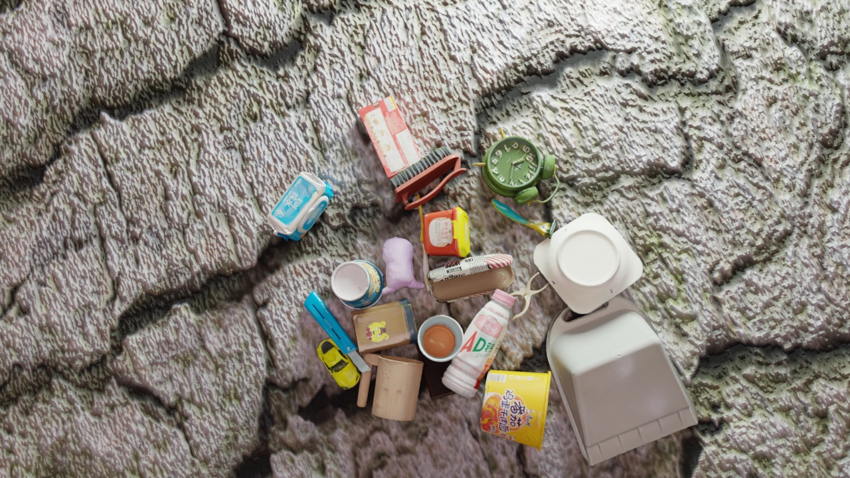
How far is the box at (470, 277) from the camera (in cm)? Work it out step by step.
Edges: (427, 286), (512, 267)
Real size across the line of sight ≈ 16.0 cm
Apparent size = √((512 − 427)² + (286 − 267)²) = 87 px
Focal length ≈ 610 px
Depth = focal length × real size / apparent size = 610 × 16.0 / 87 = 112.2 cm
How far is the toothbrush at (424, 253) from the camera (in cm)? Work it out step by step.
Edges: (416, 194), (428, 290)
Real size across the line of sight ≈ 18.8 cm
Apparent size = √((428 − 416)² + (290 − 194)²) = 97 px
Depth = focal length × real size / apparent size = 610 × 18.8 / 97 = 118.2 cm
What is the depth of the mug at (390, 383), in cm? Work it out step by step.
Edges: (394, 356), (384, 418)
Real size across the line of sight ≈ 11.7 cm
Apparent size = √((394 − 384)² + (418 − 356)²) = 63 px
Depth = focal length × real size / apparent size = 610 × 11.7 / 63 = 113.3 cm
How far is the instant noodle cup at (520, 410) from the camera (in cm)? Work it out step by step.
Edges: (538, 372), (539, 450)
Real size across the line of sight ≈ 13.8 cm
Apparent size = √((539 − 538)² + (450 − 372)²) = 78 px
Depth = focal length × real size / apparent size = 610 × 13.8 / 78 = 107.9 cm
